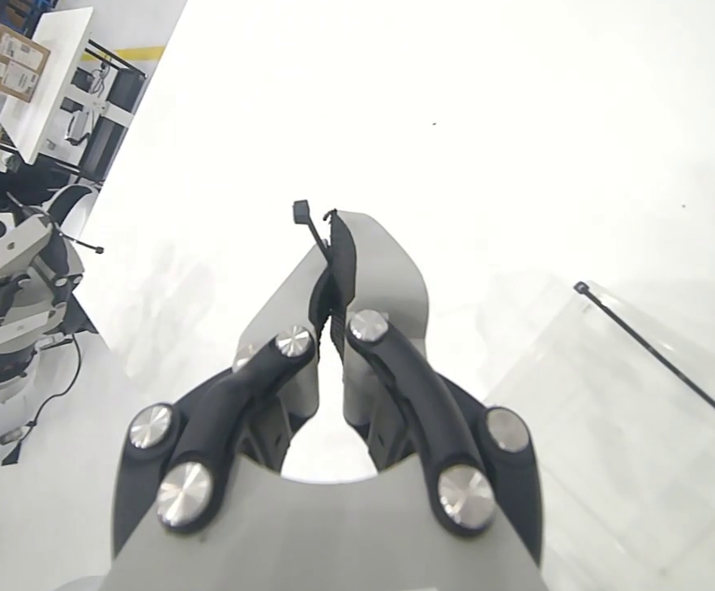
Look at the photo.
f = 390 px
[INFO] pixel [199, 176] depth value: 0.424m
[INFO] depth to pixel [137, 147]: 0.533m
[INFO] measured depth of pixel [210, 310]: 0.375m
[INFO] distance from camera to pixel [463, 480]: 0.064m
